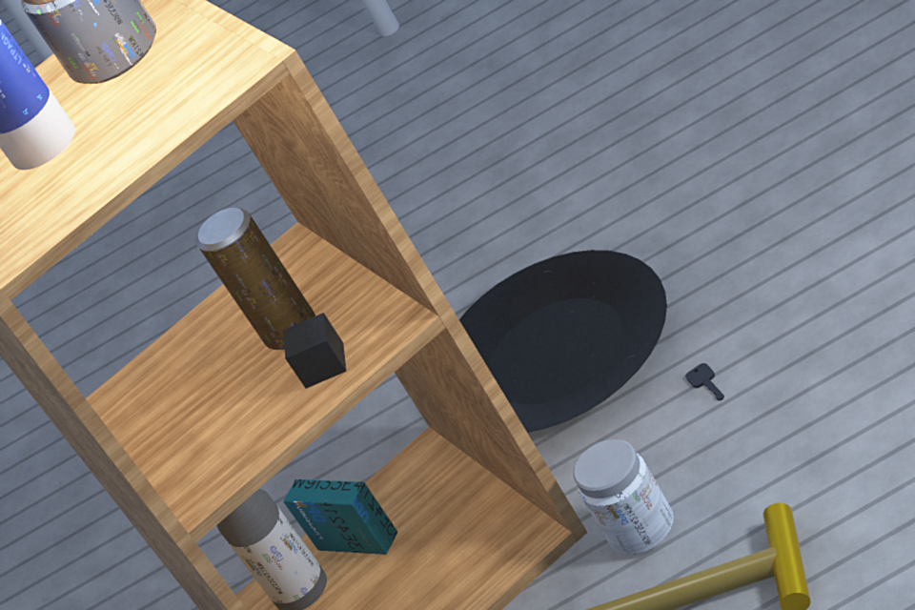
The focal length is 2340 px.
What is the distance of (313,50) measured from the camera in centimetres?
308.1

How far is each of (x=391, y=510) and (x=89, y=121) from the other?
598 mm

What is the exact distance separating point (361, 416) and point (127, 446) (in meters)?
0.44

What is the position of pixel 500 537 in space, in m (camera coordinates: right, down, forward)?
(0.042, 0.222, 2.247)

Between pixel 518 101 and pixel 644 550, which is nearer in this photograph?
pixel 644 550

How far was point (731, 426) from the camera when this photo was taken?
2239 millimetres

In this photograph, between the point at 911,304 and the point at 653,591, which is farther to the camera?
the point at 911,304

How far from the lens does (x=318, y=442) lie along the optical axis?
2491 millimetres

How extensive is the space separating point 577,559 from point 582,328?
1.033ft

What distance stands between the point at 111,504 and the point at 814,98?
0.89 m

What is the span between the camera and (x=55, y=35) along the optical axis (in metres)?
1.93

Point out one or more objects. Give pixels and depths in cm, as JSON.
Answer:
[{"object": "bottle", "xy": [274, 553], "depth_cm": 224.6}, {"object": "jar", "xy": [622, 497], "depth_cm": 211.9}]

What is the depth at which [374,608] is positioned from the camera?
2252 mm

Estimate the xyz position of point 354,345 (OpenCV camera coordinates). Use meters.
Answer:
(-0.091, 0.036, 2.058)

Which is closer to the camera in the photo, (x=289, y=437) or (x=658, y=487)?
(x=289, y=437)

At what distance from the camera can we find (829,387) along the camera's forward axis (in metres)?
2.22

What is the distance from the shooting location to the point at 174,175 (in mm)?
3004

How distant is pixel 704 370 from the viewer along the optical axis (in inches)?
90.77
